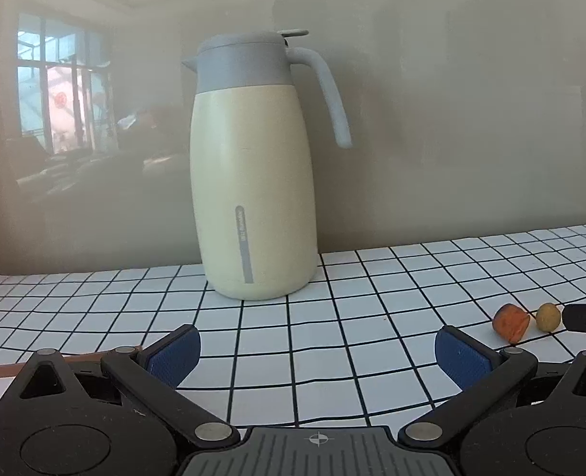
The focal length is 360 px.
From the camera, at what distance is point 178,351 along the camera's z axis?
0.118 metres

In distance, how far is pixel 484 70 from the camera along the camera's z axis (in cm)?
42.9

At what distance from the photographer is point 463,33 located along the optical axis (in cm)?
41.1

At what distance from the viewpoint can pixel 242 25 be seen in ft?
1.339

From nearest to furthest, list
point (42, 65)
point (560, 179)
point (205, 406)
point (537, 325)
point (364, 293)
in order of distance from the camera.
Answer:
point (205, 406) < point (537, 325) < point (364, 293) < point (42, 65) < point (560, 179)

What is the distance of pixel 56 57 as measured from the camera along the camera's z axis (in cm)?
40.4

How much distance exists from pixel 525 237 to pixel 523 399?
19.30 inches

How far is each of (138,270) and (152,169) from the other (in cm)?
14.2

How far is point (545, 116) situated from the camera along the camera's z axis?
449 mm

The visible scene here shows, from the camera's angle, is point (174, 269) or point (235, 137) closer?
point (235, 137)

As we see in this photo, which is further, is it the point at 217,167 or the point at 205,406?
the point at 217,167

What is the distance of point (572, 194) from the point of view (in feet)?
1.610

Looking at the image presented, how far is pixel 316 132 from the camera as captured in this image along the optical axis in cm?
45.7

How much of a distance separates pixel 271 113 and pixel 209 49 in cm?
9.2

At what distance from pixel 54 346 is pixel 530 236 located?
64.5 cm

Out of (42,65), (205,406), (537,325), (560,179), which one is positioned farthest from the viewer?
(560,179)

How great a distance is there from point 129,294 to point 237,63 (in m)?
0.290

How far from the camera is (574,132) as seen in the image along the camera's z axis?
1.495 ft

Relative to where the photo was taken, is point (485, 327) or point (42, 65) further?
point (42, 65)

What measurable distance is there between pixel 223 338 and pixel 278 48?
0.921 ft

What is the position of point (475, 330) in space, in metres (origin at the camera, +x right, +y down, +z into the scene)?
(0.164, 0.084, 0.288)

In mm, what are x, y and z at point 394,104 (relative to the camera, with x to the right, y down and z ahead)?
(134, -180, 447)

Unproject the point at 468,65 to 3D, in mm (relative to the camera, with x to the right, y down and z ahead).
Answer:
(245, -248, 427)
